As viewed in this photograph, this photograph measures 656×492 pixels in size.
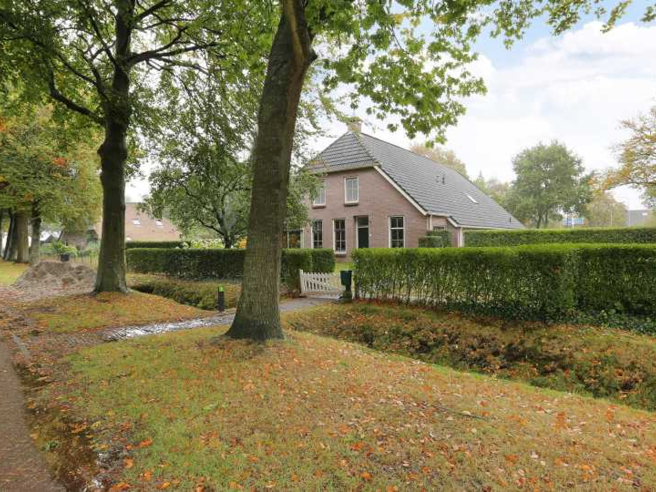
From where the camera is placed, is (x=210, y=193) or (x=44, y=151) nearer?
(x=210, y=193)

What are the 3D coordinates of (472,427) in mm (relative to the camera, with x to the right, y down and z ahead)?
(1498, 1884, 3894)

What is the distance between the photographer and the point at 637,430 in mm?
4149

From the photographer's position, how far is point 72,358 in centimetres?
657

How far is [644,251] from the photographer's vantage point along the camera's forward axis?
25.0 feet

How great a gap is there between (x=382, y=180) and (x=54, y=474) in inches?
764

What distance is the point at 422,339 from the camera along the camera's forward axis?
857 cm

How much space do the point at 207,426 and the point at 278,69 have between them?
5085 mm

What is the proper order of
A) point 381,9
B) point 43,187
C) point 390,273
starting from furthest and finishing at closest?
point 43,187 > point 390,273 > point 381,9

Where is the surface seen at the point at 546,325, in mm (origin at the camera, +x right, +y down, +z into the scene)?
(4652, 1695, 7905)

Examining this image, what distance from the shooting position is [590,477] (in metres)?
3.12

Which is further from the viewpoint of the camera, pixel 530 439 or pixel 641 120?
pixel 641 120

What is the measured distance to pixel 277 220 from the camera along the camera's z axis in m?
6.18

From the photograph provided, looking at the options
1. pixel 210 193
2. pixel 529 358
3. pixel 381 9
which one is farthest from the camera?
pixel 210 193

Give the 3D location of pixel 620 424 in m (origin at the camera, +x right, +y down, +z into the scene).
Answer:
(3.42, 2.08, 4.32)

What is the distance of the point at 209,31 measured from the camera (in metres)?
10.1

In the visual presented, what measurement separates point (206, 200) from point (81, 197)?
13.7m

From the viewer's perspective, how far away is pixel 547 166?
154 ft

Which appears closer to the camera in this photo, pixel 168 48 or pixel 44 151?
pixel 168 48

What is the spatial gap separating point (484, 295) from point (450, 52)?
540cm

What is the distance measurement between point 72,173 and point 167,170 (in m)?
12.3

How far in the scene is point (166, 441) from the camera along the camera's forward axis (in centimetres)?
366

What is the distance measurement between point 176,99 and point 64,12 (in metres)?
3.95
